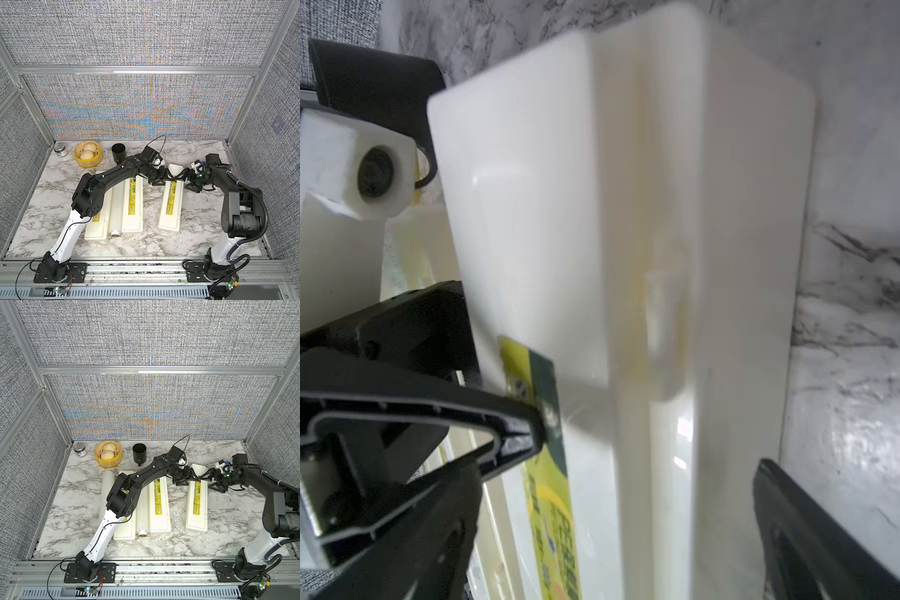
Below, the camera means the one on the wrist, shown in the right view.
How far is the small clasp located at (x=663, y=332) displaced vertically from the end effector's aim, in the end effector frame? In meters, please.
Answer: 0.043 m up
Determine whether the yellow label located at (x=548, y=499) is positioned to the right of the gripper in the frame. True or false?
Answer: false
What's the distance from my viewpoint to the small clasp located at (x=663, y=332)? In meters, please.
Answer: 0.082 m
Tell me the up/down offset of the yellow label located at (x=548, y=499) relative to the end effector's line of sight in the wrist image. In meters, please.
Answer: 0.029 m down
Looking down the gripper's axis, how far ahead of the tips is the yellow label located at (x=548, y=499)? In meters, please.
Answer: 0.015 m
